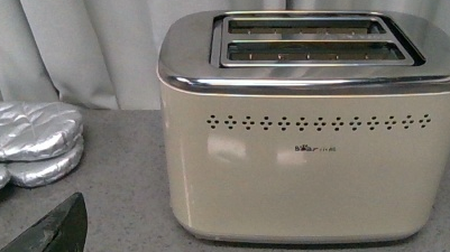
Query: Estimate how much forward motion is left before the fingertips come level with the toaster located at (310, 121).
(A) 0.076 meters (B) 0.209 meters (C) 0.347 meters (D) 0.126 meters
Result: B
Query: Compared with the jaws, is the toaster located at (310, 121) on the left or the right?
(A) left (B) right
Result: B
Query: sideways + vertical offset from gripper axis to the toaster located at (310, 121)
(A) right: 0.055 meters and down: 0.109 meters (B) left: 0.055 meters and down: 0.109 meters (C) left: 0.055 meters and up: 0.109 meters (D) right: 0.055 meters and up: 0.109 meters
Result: A
